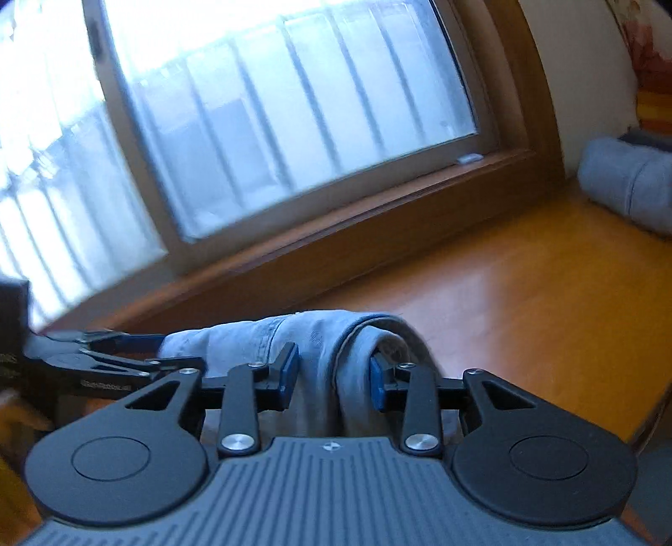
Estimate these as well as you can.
Question: The jeans at (332,357) are how far from pixel (452,50)? A rough figure will do.
Answer: 554 millimetres

Question: Not the pixel distance, the real one: how far is pixel (285,173) from pixel (344,348)? A rough figure will do.
Answer: 434 millimetres

Question: What's the difference between how far pixel (525,114) is and how far the jeans at (332,357) is from the camera? A rough figure will do.
Answer: 267 millimetres

Question: Please tell me the depth of pixel (423,523) as seen from the camera. A rough figure will do.
Answer: 36 millimetres

Question: How far is pixel (285,173) from me, looking through this camera? A rough figure will do.
Answer: 494 millimetres

Question: Which of pixel (452,50) and pixel (344,348) is the camera farther from?
Answer: pixel (452,50)

Question: Need depth of pixel (349,17) from the camera. A rough figure will do.
Answer: 408 millimetres

Question: Guess how far pixel (195,311) is from the lens. A rough figure will do.
Answer: 372 millimetres

